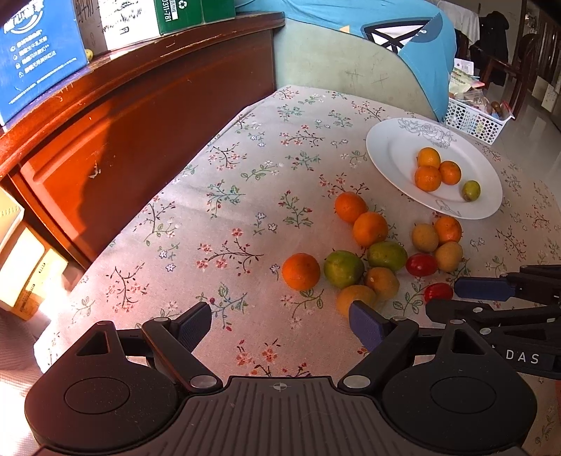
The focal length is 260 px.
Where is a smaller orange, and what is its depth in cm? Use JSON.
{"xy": [349, 205], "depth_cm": 23.3}
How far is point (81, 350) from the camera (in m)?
0.064
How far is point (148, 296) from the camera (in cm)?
21.0
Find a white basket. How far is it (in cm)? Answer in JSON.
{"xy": [468, 119], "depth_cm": 92.1}
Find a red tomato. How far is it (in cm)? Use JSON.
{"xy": [421, 265], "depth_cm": 20.3}
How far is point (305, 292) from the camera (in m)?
0.210
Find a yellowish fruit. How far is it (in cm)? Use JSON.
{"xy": [382, 281], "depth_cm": 18.9}
